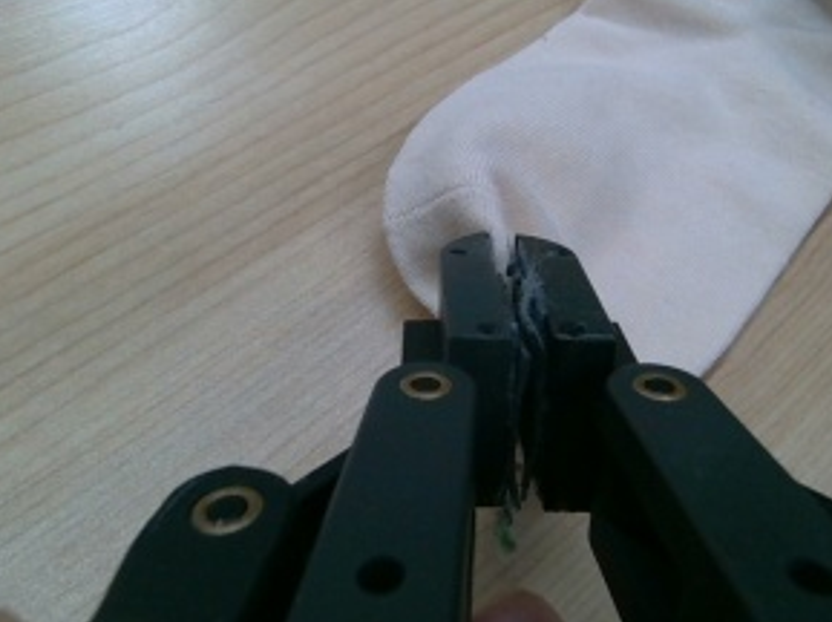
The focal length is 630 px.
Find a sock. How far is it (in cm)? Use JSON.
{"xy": [657, 142], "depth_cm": 14.6}
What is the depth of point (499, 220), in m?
0.11
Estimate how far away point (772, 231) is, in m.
0.14
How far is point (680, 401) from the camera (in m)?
0.07
